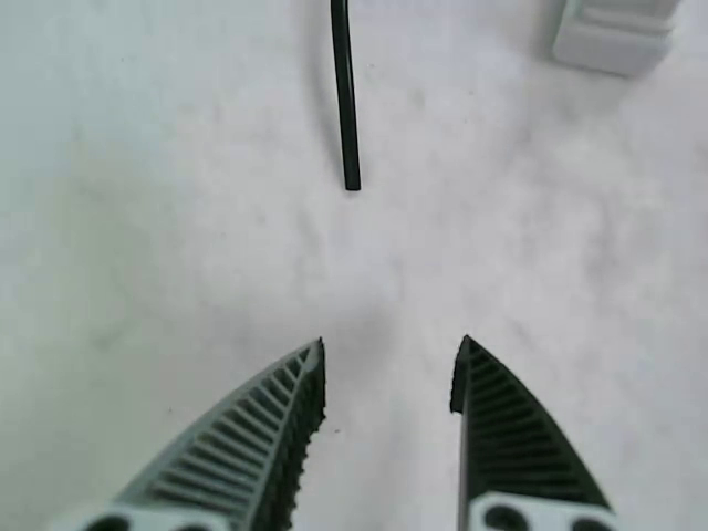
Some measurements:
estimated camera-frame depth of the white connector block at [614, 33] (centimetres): 13.2
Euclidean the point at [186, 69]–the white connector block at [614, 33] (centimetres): 13.4
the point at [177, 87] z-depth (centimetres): 17.4
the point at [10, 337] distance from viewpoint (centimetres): 18.1
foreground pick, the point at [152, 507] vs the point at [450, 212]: point at [152, 507]
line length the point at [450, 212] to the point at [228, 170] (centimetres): 7.6
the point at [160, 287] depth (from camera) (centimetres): 17.1
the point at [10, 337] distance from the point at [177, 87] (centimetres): 10.8
